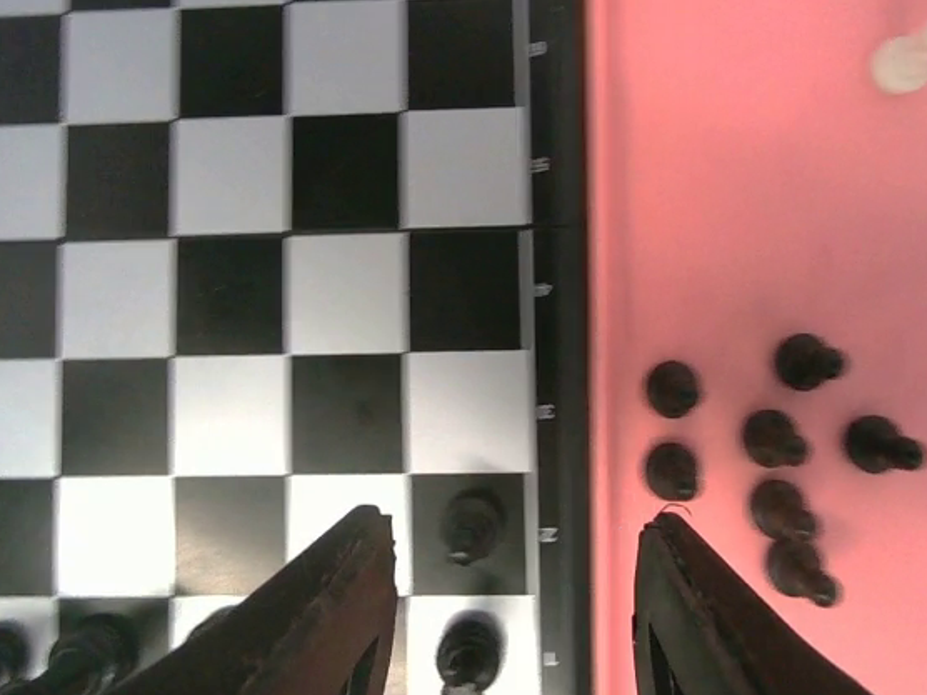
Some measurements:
(1) Looking at the black pawn at (876, 445), how wide is it, in mm? A rough figure will do.
Solution: 20 millimetres.
